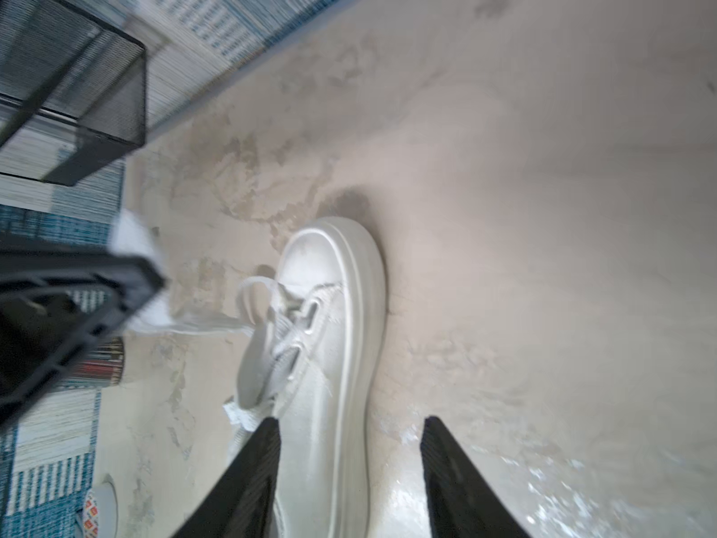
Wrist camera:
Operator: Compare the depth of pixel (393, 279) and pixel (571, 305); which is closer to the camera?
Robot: Pixel (571, 305).
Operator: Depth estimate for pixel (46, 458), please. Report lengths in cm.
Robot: 58.8 centimetres.
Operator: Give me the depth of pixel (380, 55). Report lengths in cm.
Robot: 26.1 centimetres.
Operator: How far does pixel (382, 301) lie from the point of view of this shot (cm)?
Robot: 22.8 centimetres.
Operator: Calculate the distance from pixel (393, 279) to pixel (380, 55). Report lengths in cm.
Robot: 18.3 centimetres.
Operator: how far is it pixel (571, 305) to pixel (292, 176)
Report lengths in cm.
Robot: 26.0 centimetres.
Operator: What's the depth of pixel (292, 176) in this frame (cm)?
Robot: 31.5 centimetres.
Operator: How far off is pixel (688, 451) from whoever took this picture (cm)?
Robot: 14.2 centimetres.
